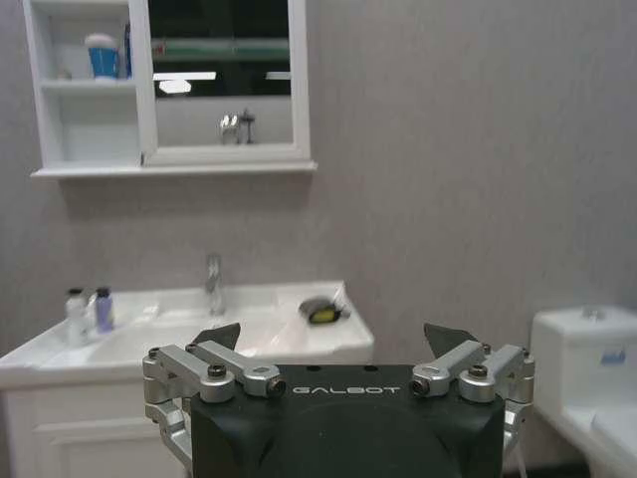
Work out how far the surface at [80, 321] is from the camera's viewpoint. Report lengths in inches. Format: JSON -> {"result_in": 37.7}
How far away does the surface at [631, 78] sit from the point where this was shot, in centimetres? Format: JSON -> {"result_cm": 129.4}
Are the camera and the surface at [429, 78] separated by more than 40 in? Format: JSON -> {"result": true}
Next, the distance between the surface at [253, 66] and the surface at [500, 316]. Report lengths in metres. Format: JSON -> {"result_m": 1.158}
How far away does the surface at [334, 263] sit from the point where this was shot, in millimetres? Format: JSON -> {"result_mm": 1289}
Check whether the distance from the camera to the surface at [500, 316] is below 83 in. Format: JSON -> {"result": true}
